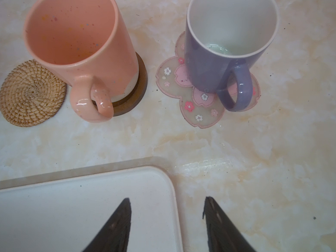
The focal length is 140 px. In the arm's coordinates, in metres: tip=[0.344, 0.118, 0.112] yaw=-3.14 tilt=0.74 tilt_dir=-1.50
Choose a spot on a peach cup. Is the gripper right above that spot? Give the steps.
Peach cup: pixel (80, 44)
Going straight down, the gripper lands at: (171, 189)
Error right in the image ~ -0.120 m
Error up in the image ~ 0.169 m
Image right, in the arm's axes = (cos(yaw), sin(yaw)) = (cos(-3.14), sin(-3.14)) = (-1.000, -0.002)
Image up, in the arm's axes = (-sin(yaw), cos(yaw)) = (0.002, -1.000)
Move = error right * image right + error up * image up = -0.120 * (-1.000, -0.002) + 0.169 * (0.002, -1.000) = (0.120, -0.169) m
Target = tip + move = (0.344, 0.118) + (0.120, -0.169) = (0.464, -0.051) m
Length of the move = sqrt(0.120**2 + (-0.169)**2) = 0.207 m
Lined up (within 0.02 m)? 0.207 >= 0.02, so no
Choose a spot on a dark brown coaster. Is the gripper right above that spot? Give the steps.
Dark brown coaster: pixel (138, 93)
Going straight down, the gripper lands at: (171, 189)
Error right in the image ~ -0.049 m
Error up in the image ~ 0.123 m
Image right, in the arm's axes = (cos(yaw), sin(yaw)) = (cos(-3.14), sin(-3.14)) = (-1.000, -0.002)
Image up, in the arm's axes = (-sin(yaw), cos(yaw)) = (0.002, -1.000)
Move = error right * image right + error up * image up = -0.049 * (-1.000, -0.002) + 0.123 * (0.002, -1.000) = (0.049, -0.123) m
Target = tip + move = (0.344, 0.118) + (0.049, -0.123) = (0.393, -0.005) m
Length of the move = sqrt(0.049**2 + (-0.123)**2) = 0.132 m
Lined up (within 0.02 m)? 0.132 >= 0.02, so no
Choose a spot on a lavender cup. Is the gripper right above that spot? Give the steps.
Lavender cup: pixel (227, 55)
Going straight down, the gripper lands at: (171, 189)
Error right in the image ~ 0.052 m
Error up in the image ~ 0.115 m
Image right, in the arm's axes = (cos(yaw), sin(yaw)) = (cos(-3.14), sin(-3.14)) = (-1.000, -0.002)
Image up, in the arm's axes = (-sin(yaw), cos(yaw)) = (0.002, -1.000)
Move = error right * image right + error up * image up = 0.052 * (-1.000, -0.002) + 0.115 * (0.002, -1.000) = (-0.052, -0.115) m
Target = tip + move = (0.344, 0.118) + (-0.052, -0.115) = (0.292, 0.003) m
Length of the move = sqrt((-0.052)**2 + (-0.115)**2) = 0.126 m
Lined up (within 0.02 m)? 0.126 >= 0.02, so no
